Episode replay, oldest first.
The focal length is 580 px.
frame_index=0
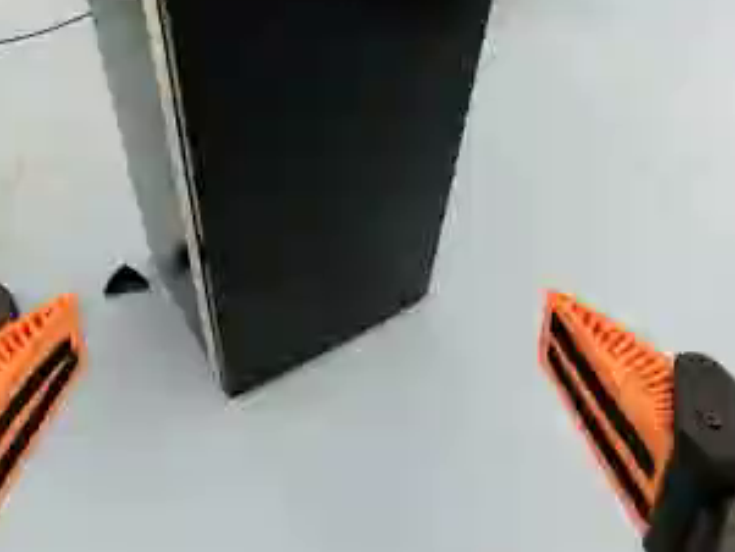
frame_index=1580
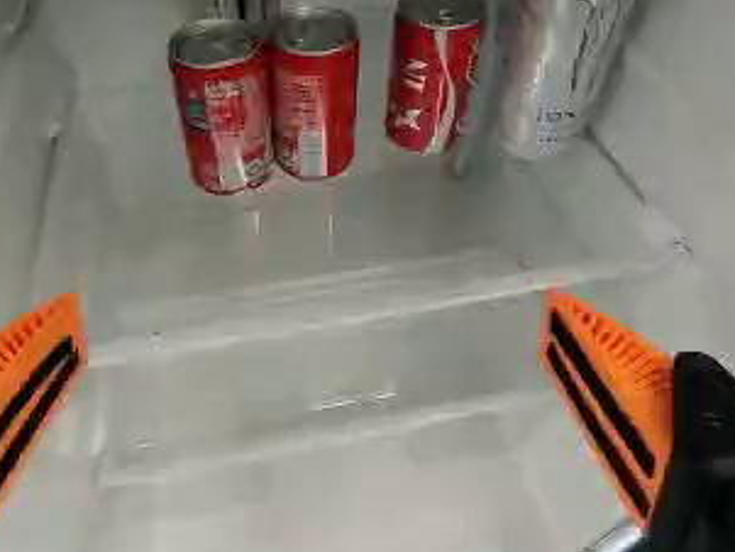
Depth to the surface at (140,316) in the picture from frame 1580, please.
about 0.51 m
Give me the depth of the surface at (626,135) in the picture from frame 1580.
about 0.40 m
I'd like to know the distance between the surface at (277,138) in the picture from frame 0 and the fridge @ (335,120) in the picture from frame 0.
about 0.09 m
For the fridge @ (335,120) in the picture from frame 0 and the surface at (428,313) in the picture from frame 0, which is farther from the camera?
the surface at (428,313) in the picture from frame 0
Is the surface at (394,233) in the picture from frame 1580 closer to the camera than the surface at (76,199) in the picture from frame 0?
yes
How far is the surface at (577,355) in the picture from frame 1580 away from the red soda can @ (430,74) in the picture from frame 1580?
about 0.24 m
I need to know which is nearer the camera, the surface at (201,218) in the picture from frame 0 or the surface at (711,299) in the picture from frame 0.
the surface at (201,218) in the picture from frame 0
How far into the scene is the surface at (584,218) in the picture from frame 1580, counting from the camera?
about 0.44 m
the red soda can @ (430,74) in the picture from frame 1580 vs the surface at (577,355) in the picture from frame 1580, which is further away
the red soda can @ (430,74) in the picture from frame 1580
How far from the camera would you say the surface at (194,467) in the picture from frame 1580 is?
about 0.45 m
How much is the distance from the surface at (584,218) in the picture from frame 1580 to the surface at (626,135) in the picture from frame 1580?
about 0.07 m
